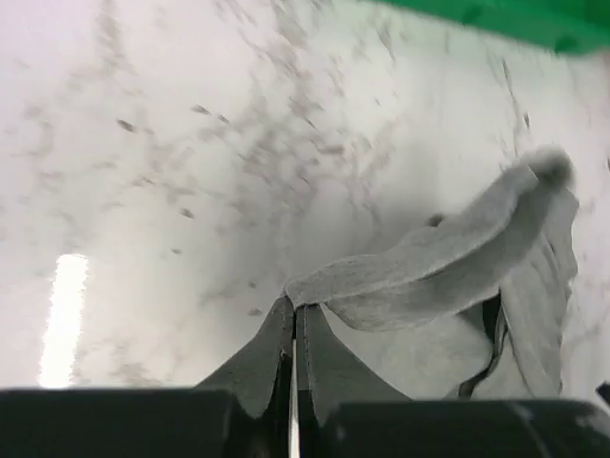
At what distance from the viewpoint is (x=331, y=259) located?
0.434 metres

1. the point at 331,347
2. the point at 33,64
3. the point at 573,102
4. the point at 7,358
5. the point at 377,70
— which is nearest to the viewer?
the point at 331,347

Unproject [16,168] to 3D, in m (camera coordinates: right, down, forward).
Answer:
(-0.225, -0.047, 0.359)

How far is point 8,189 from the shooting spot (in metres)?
0.356

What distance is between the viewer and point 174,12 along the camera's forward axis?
410 mm

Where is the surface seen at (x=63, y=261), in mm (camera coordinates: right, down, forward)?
(-191, 25, 363)

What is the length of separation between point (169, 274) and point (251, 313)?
78 millimetres

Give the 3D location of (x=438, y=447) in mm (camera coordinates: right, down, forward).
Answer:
(9, 15, 31)

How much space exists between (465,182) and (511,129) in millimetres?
89

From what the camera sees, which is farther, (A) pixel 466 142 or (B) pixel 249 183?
(A) pixel 466 142

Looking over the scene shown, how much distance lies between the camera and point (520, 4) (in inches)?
17.69

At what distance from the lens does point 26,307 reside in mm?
352

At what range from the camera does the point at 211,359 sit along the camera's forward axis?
0.392m

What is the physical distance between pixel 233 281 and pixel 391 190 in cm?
17.8

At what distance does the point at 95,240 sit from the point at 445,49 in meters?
0.392

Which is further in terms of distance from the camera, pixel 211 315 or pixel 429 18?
pixel 429 18

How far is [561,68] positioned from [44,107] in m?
0.541

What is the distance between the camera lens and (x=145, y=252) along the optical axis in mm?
383

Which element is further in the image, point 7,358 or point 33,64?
point 33,64

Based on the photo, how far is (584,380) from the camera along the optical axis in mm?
516

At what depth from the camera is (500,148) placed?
50.6 cm

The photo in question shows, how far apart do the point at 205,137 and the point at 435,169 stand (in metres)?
0.232

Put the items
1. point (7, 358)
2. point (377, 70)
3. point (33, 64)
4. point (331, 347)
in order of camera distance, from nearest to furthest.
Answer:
point (331, 347), point (7, 358), point (33, 64), point (377, 70)
